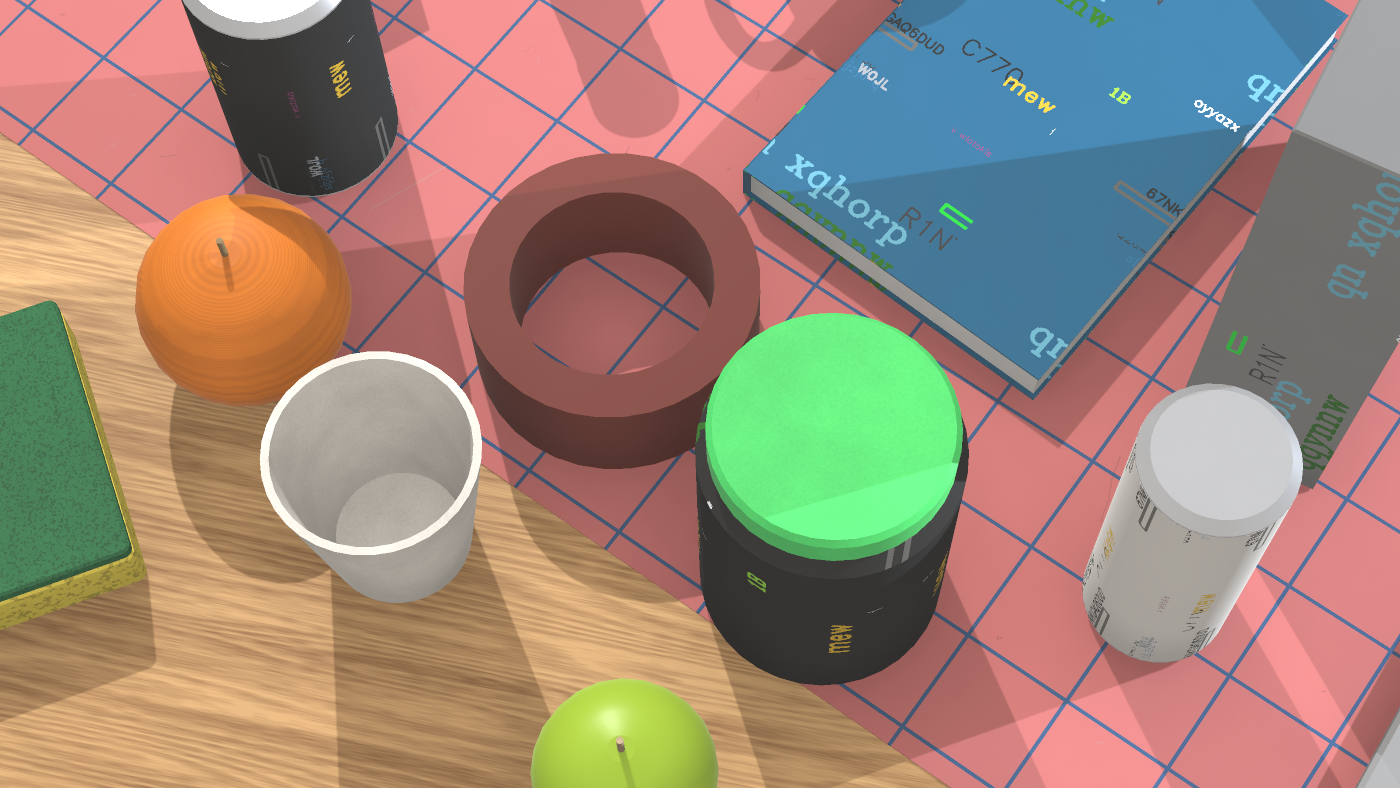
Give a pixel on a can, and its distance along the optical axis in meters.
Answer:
[1190, 520], 0.739 meters

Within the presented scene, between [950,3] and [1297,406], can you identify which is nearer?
[1297,406]

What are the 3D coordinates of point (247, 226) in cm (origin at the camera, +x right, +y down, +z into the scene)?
(-16.4, -6.1, 85.6)

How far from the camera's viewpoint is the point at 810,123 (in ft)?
3.058

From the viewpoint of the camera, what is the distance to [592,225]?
90.8 centimetres

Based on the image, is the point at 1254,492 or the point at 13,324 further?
the point at 13,324

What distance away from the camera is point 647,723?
791 millimetres

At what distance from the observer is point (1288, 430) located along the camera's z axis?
0.751m

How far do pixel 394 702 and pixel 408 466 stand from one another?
0.090 m

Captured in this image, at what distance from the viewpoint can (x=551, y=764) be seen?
0.793m

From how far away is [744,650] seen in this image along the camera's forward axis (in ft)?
2.773

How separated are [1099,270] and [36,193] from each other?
42.3 centimetres

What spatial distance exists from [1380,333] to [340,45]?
0.380 m

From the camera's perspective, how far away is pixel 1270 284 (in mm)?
779

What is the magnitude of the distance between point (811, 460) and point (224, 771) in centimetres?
25.6

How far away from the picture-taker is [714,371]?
33.67 inches

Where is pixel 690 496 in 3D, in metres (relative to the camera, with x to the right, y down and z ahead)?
(-0.004, 0.039, 0.887)

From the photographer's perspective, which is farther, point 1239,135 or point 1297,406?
point 1239,135
